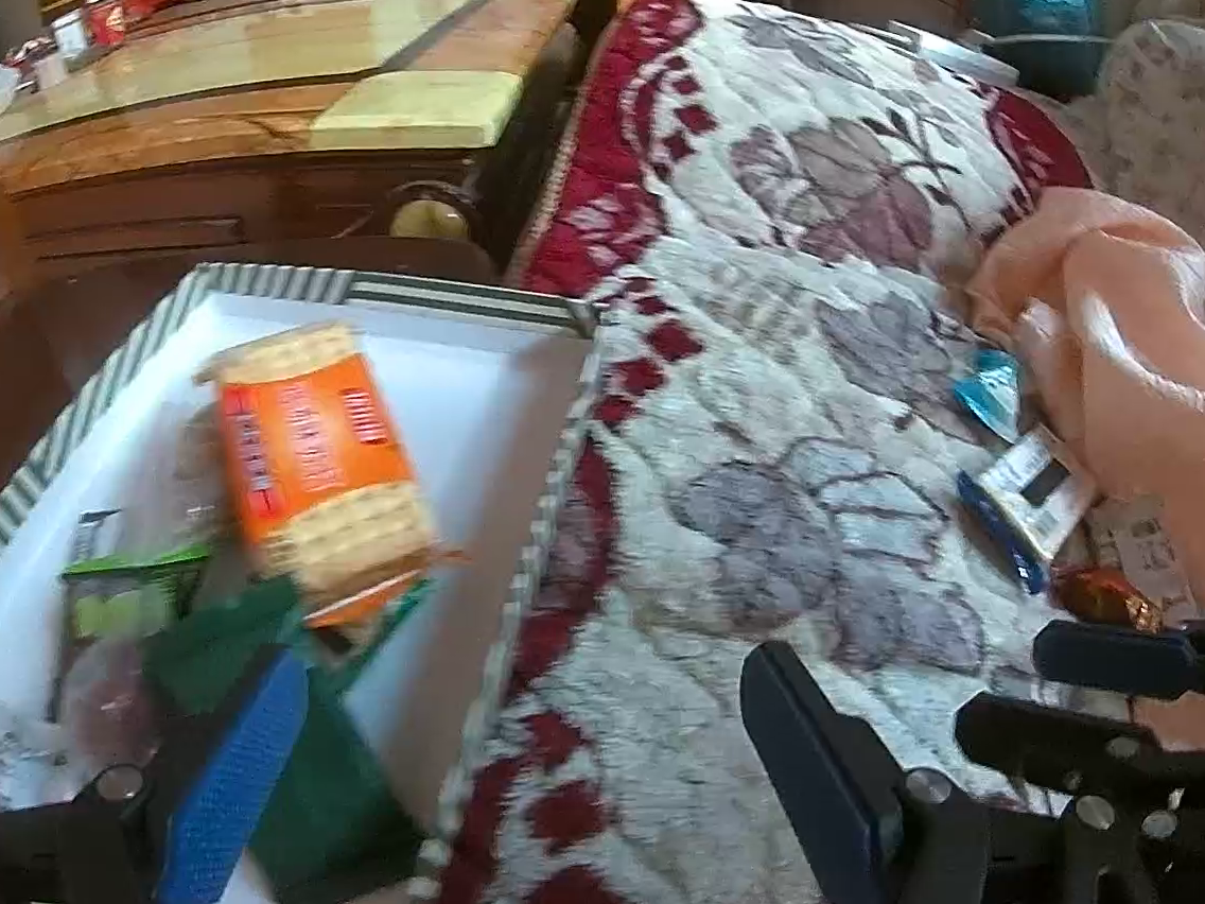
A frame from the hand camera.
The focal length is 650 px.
**Quick check: the orange cracker packet wider than 5 in?**
no

**Say the depth of the orange cracker packet. Tell me briefly.**
Along the camera's viewing axis, the orange cracker packet is 7.6 in out.

